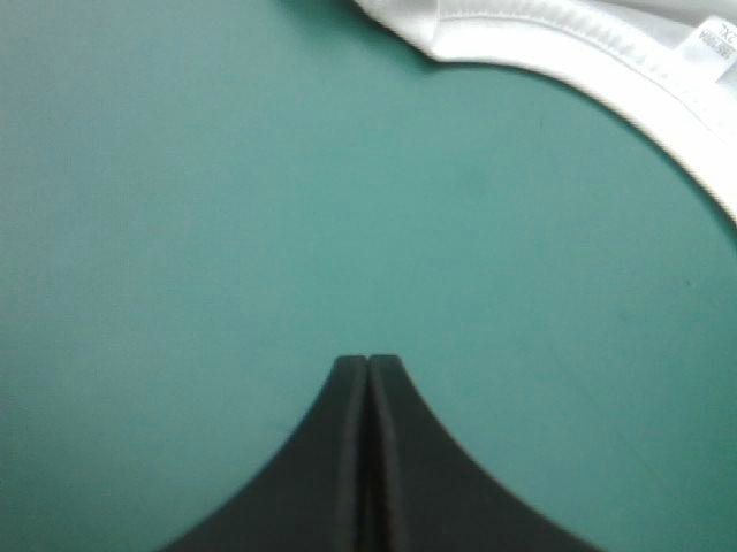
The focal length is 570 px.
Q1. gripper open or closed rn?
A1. Closed, or very nearly

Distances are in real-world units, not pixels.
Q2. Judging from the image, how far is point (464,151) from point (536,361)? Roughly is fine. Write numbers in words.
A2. Six centimetres.

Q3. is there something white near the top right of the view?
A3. Yes, there's a white item with a curved edge at the top right.

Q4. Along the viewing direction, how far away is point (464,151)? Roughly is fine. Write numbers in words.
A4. Sixteen centimetres.

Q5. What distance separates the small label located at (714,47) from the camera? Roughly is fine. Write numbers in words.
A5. Seventeen centimetres.

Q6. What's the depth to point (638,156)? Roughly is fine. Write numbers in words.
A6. Seventeen centimetres.

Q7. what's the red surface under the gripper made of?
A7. The surface under the gripper is green, not red, and I can't tell what it's made of.

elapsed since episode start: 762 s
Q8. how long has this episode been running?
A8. It's been running for 762 s.

